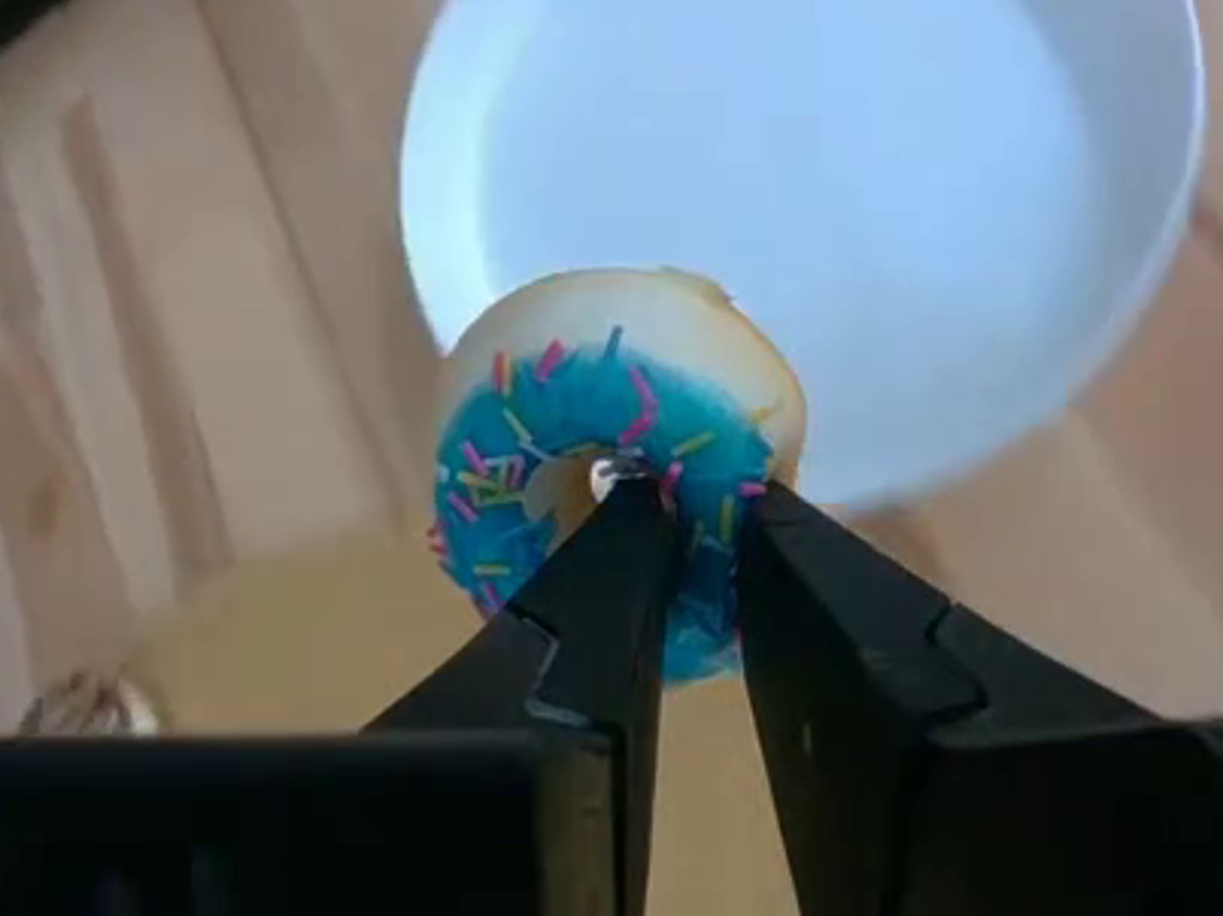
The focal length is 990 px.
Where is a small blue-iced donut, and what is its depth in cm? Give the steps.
Location: (611, 365)
Endpoints: (440, 403), (750, 499)
Size in the image = √((750 - 440)² + (499 - 403)²) = 325 px
Physical size ≈ 3.6 cm
Depth = focal length × physical size / size in the image = 990 × 3.6 / 325 = 11.0 cm
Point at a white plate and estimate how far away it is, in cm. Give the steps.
Location: (814, 62)
Endpoints: (405, 165), (1194, 165)
Size in the image = 1194 - 405 = 789 px
Physical size ≈ 19.3 cm
Depth = focal length × physical size / size in the image = 990 × 19.3 / 789 = 24.2 cm
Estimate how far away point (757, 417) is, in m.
0.102
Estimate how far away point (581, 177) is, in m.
0.276
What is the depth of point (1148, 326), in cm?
22.2
